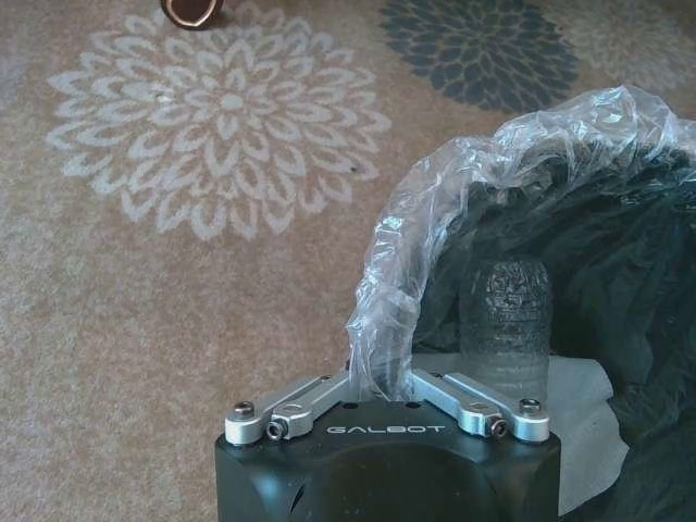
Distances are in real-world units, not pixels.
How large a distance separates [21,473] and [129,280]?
198 millimetres

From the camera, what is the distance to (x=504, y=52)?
2.539 ft

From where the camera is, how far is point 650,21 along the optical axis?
914mm

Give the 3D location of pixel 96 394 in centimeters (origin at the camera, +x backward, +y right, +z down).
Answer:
(-41.4, -24.7, 12.4)

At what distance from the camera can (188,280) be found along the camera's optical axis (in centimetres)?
48.1

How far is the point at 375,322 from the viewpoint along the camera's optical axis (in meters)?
0.155

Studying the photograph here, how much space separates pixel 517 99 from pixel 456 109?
0.124 metres

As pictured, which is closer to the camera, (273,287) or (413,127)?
(273,287)

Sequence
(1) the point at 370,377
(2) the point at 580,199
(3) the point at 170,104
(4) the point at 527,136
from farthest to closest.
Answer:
1. (3) the point at 170,104
2. (2) the point at 580,199
3. (4) the point at 527,136
4. (1) the point at 370,377

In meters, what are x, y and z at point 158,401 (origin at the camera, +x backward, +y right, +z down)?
(-0.421, -0.189, 0.133)

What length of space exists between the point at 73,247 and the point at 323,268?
0.920ft

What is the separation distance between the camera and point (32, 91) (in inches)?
21.72

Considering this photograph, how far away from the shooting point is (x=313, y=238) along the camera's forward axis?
0.534 meters

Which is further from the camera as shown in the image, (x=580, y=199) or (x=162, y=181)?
(x=162, y=181)

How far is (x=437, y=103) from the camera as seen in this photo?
0.683 meters

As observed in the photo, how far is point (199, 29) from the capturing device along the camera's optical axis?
0.658m

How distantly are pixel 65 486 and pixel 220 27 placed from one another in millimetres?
642

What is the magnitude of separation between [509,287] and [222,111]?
1.706 ft

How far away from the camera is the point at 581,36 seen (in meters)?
0.844

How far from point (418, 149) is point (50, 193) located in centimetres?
47.9

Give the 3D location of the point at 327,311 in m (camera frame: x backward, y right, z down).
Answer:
(-0.496, -0.026, 0.051)

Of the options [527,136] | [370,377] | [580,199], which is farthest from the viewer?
[580,199]

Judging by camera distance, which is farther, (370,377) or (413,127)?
(413,127)
